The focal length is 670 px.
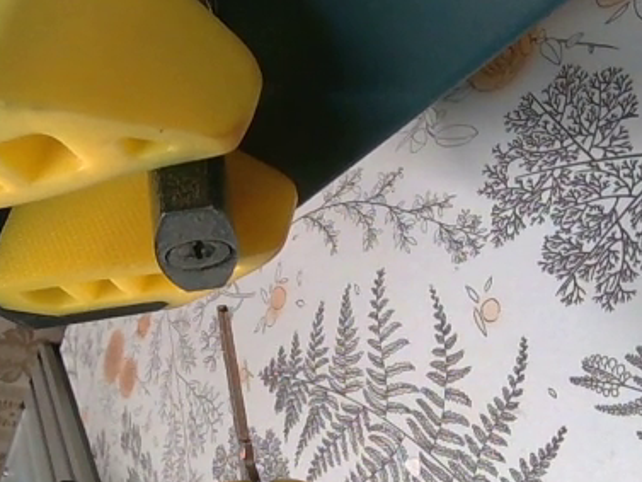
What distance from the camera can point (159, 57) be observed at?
3.71 inches

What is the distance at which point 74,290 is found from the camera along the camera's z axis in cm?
12.9

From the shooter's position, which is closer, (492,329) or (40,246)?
(40,246)

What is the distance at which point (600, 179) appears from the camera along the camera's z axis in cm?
19.5

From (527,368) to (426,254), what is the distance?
0.197ft

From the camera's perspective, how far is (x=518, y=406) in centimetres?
19.7

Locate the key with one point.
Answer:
[237, 401]

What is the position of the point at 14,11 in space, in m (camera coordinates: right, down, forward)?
(-0.040, -0.030, 0.083)

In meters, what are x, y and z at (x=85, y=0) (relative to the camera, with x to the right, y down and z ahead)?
(-0.032, -0.033, 0.089)

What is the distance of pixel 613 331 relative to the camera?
180mm

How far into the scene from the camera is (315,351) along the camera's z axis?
11.07 inches

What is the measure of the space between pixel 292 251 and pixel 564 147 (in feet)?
0.468

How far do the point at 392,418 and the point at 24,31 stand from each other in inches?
7.40

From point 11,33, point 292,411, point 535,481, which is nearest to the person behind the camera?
point 11,33

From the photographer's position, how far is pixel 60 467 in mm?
524

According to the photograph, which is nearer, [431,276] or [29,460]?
[431,276]

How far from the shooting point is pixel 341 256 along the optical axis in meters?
0.284
